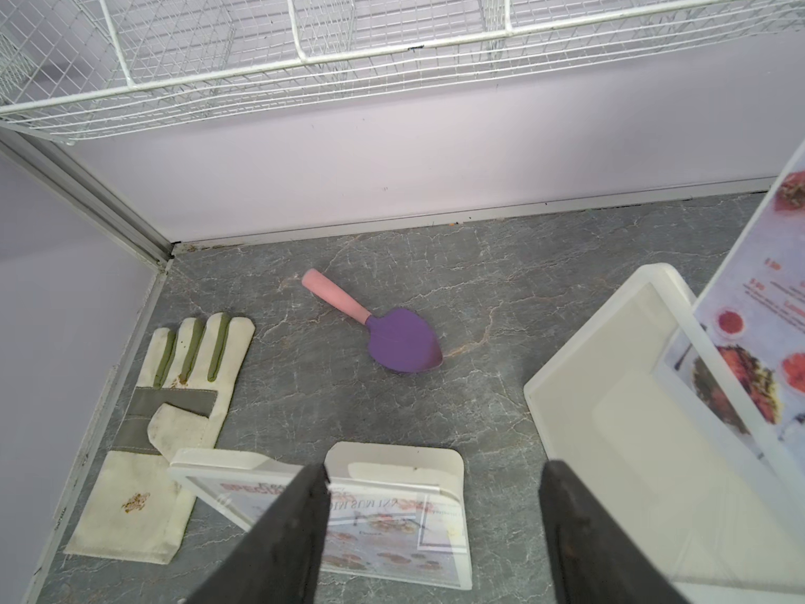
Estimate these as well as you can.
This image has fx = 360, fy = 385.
Query: Give the vertical distance between the gripper's pointing direction and the white menu holder located at (726,517) in the hand-mounted camera view. I need it in cm. A rough figure will do. Write numbers in words.
Result: Nine centimetres down.
Query: Quick one: fingertip distance to the purple trowel? I need it in cm. A rough figure will do. Write numbers in words.
Result: Thirty-four centimetres.
Query: Give me the side offset to the white menu holder located at (726,517), measured from the fingertips. I need it in cm. A rough figure will do. Write numbers in words.
Result: Fifteen centimetres right.
Query: how far in front of the tool tip is the white menu holder located at (726,517), along the approach
I need it in cm. A rough figure will do. Write numbers in words.
Result: Five centimetres.
